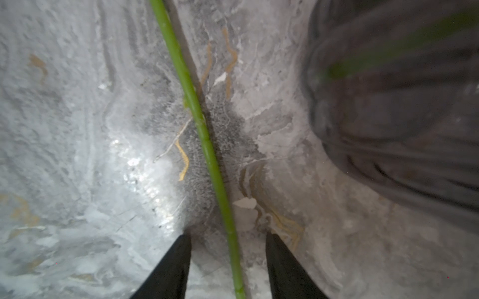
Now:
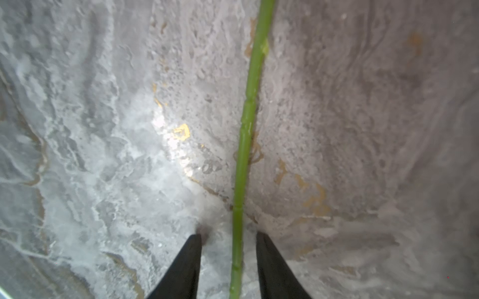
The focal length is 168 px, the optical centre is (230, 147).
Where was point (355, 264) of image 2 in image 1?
[91, 270]
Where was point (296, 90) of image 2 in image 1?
out of view
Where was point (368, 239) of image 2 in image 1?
[90, 244]
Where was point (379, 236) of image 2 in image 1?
[99, 240]
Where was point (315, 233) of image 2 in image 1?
[38, 243]
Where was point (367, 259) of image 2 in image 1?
[99, 264]
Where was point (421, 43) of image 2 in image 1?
[43, 65]
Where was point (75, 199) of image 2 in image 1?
out of view
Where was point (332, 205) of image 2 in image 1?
[39, 215]
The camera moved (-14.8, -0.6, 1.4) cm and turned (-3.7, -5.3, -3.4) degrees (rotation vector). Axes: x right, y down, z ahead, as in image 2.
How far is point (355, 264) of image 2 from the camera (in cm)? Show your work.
Same point in image 1: (91, 270)
Lens distortion: small, but non-square pixels can throw off triangulation
Depth: about 9.6 cm
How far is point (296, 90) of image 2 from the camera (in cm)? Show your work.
Same point in image 1: out of view, so can't triangulate
Depth: about 7.2 cm
